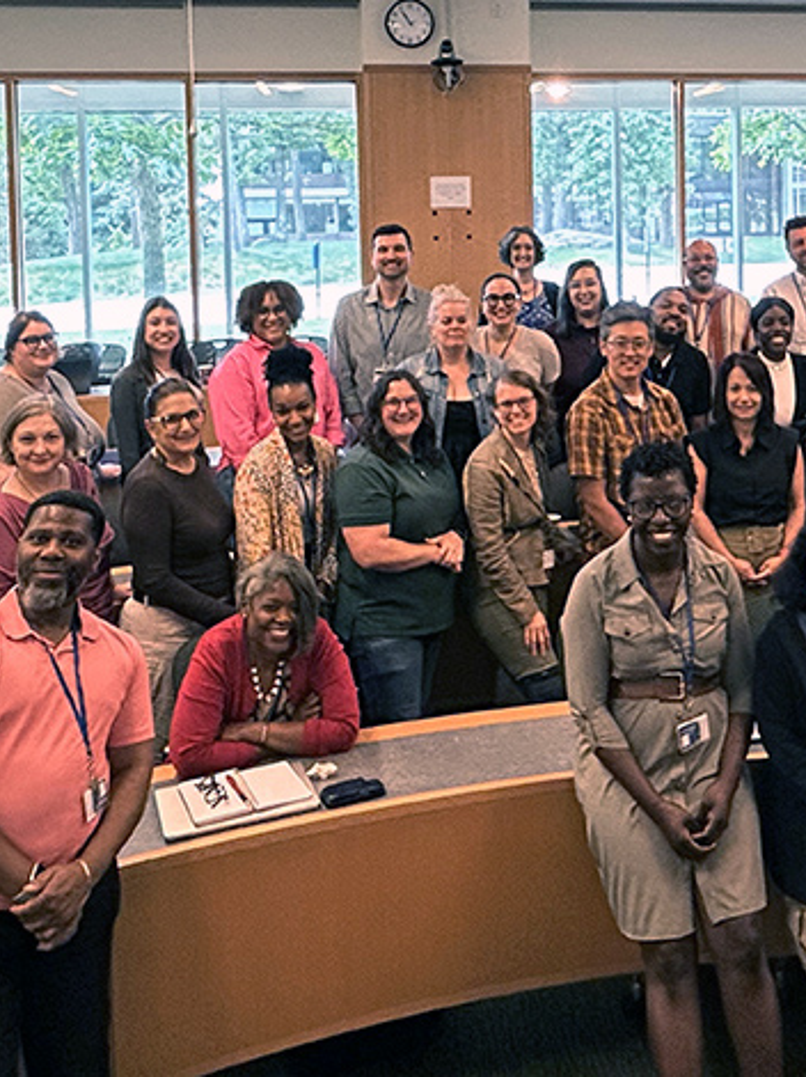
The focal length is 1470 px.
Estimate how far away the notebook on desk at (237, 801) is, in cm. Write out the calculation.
Edge pixels: (159, 818), (313, 783)
Actual span ≈ 32.1 cm
Span in pixels = √((313 − 159)² + (818 − 783)²) = 158 px
Distance = focal length × actual span / span in pixels = 1470 × 32.1 / 158 = 298.7 cm
